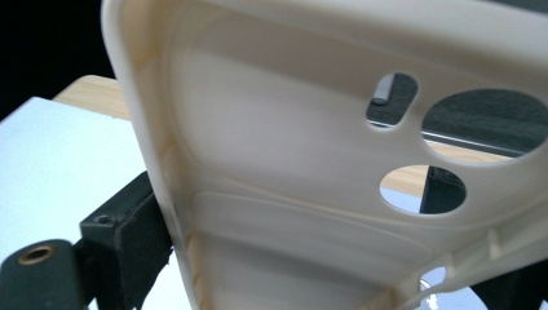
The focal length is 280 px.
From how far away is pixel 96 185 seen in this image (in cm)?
36.2

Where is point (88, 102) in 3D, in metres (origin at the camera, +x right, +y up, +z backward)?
(-0.326, 0.094, -0.493)

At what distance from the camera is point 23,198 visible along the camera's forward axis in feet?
1.21

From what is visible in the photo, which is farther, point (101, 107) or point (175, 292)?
point (101, 107)

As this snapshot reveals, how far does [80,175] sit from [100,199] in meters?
0.06

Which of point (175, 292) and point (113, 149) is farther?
point (113, 149)

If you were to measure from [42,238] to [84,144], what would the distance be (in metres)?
0.14

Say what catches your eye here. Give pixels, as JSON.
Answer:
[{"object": "lid", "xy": [278, 160]}]

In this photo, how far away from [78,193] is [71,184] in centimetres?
2.3

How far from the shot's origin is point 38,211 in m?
0.35

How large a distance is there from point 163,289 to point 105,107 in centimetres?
34.4

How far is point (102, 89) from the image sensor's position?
0.51m

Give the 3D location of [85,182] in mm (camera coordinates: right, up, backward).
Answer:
(-247, -36, -368)

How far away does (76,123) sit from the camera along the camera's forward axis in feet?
1.47

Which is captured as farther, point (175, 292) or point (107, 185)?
point (107, 185)

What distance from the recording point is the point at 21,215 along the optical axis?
354 mm

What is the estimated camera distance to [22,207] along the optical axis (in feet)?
1.18

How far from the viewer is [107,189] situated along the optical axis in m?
0.35
